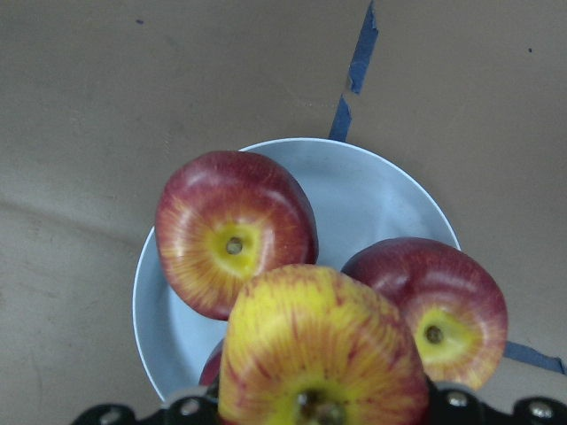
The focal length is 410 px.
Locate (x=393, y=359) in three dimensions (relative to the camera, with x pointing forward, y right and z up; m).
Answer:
(0.109, 0.028, -0.040)

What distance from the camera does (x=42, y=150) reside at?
23.4cm

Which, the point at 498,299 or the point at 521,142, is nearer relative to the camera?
the point at 498,299

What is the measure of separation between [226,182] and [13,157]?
0.148 meters

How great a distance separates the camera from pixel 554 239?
0.244m

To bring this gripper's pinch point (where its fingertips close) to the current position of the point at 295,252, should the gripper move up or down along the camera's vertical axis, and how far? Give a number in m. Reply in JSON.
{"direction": "up", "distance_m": 0.042}

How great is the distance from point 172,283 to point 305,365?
87 mm

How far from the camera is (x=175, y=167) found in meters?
0.236

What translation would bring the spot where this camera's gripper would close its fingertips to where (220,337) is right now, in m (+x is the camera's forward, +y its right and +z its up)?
(0.074, -0.050, -0.013)

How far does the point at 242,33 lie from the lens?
23.4 cm

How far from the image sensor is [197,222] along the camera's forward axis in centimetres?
16.9

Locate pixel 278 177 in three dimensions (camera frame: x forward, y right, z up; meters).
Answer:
(0.178, -0.004, 0.014)

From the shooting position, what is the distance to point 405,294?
6.86 inches

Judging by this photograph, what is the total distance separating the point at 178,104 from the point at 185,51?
1.20 inches

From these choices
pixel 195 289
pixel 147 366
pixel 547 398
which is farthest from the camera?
pixel 147 366

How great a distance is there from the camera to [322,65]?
0.774ft

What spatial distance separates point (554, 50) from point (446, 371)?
0.643ft

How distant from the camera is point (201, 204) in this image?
16.9 centimetres

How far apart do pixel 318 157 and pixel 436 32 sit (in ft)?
0.336

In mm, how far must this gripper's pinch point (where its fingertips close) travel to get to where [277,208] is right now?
63

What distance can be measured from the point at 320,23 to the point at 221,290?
0.162 metres

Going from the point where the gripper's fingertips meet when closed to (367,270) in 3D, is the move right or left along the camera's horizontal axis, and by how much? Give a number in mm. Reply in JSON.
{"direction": "right", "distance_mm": 25}

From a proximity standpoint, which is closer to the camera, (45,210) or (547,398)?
(547,398)

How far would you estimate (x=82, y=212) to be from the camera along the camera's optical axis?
0.774 feet

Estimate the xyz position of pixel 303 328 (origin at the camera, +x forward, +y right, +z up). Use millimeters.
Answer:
(108, 4, -31)

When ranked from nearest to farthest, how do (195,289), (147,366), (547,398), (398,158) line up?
(547,398), (195,289), (147,366), (398,158)

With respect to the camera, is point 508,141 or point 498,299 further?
point 508,141
